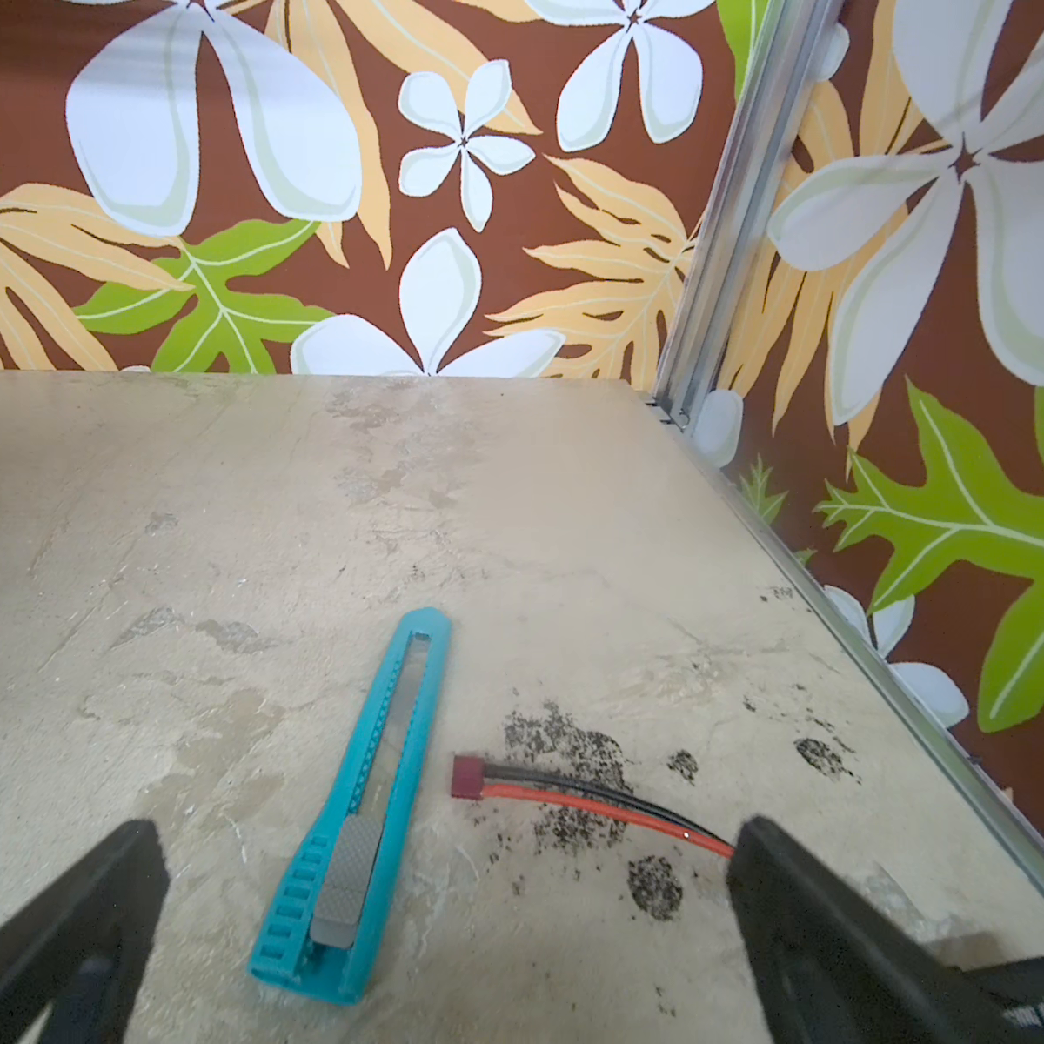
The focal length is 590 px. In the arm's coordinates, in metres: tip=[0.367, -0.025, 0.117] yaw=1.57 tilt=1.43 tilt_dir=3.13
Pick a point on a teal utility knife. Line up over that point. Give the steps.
Teal utility knife: at (371, 794)
Where the gripper would land: below the picture
Error right in the picture ≈ -0.020 m
Error up in the picture ≈ 0.068 m
Picture right, in the arm's axes = (cos(yaw), sin(yaw)) = (cos(1.57), sin(1.57)) = (0.001, 1.000)
Picture up, in the arm's axes = (-sin(yaw), cos(yaw)) = (-1.000, 0.001)
Move = error right × picture right + error up × picture up = -0.020 × (0.001, 1.000) + 0.068 × (-1.000, 0.001) = (-0.068, -0.020) m
New position = tip + move = (0.367, -0.025) + (-0.068, -0.020) = (0.299, -0.045) m
Length of the move = √((-0.068)² + (-0.020)²) = 0.071 m
Already lined up (within 0.02 m)? 0.071 ≥ 0.02, so no
